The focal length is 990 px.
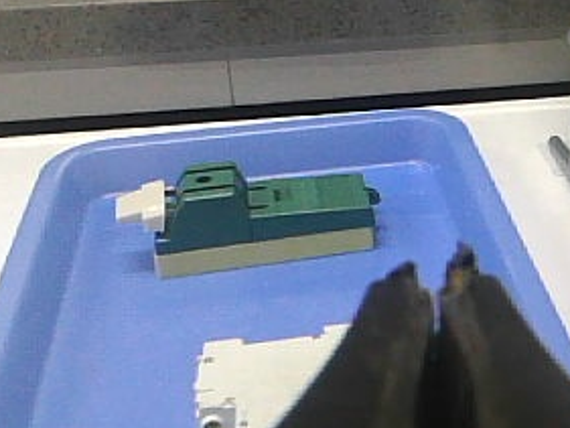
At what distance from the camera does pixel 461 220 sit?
57.0 centimetres

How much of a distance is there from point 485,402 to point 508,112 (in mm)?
644

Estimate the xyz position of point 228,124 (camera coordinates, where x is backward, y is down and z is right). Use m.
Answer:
(-0.737, -0.065, -0.041)

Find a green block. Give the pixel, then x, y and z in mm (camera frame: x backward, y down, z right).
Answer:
[268,224], at (-551, 5, -9)

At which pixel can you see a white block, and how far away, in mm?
(256, 394), 417 mm

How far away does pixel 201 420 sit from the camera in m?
0.414

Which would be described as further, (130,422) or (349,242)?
(349,242)

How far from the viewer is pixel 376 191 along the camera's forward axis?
574 millimetres

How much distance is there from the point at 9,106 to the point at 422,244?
1.116 feet

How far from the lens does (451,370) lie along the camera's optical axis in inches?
4.13

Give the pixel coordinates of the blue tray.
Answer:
(45, 362)

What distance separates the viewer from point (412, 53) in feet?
2.339

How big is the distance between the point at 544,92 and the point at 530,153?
96 mm

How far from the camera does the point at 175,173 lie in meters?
0.647

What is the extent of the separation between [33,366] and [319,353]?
143 millimetres

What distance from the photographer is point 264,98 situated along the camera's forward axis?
0.739 m

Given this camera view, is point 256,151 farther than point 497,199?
Yes

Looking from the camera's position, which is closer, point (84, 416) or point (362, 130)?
point (84, 416)

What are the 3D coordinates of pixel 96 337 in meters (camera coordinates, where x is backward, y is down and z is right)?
(-0.522, 0.060, -0.091)

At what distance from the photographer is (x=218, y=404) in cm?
41.4
